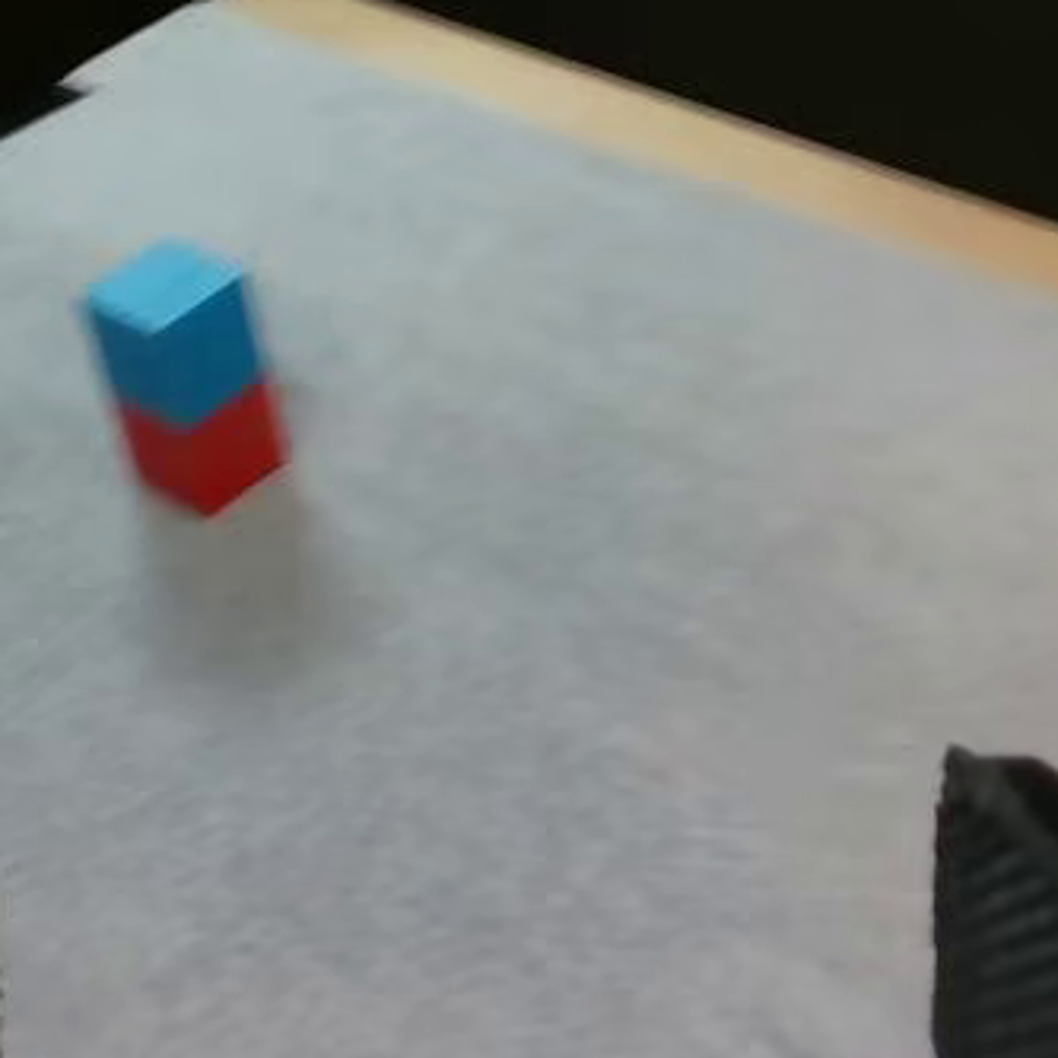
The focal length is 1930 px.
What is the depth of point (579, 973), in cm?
48.1
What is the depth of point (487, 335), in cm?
69.8
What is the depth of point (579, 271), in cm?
72.4
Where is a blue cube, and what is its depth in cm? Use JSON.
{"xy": [169, 316], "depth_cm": 59.7}
